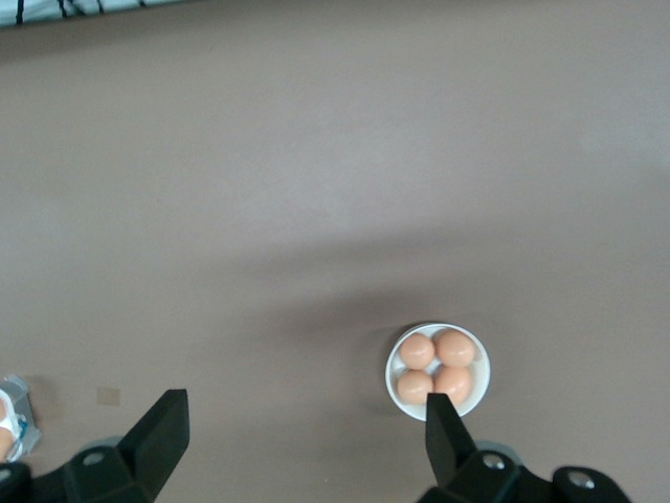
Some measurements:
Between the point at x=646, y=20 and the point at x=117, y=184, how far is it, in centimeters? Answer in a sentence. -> Measured in 3D, the distance from the point at x=117, y=184 to the point at x=646, y=20 is 66.3 centimeters.
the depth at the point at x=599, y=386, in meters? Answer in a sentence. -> Measured from the camera, the point at x=599, y=386 is 0.521 meters away.
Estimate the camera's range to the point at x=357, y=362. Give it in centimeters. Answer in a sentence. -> The estimated depth of the point at x=357, y=362 from the camera is 51.7 centimeters.
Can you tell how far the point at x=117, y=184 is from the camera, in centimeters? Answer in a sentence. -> Seen from the camera, the point at x=117, y=184 lies at a depth of 49.5 centimeters.
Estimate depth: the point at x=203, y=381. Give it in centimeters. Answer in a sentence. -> Seen from the camera, the point at x=203, y=381 lies at a depth of 52.0 centimeters.
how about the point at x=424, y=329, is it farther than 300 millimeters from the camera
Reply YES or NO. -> YES.
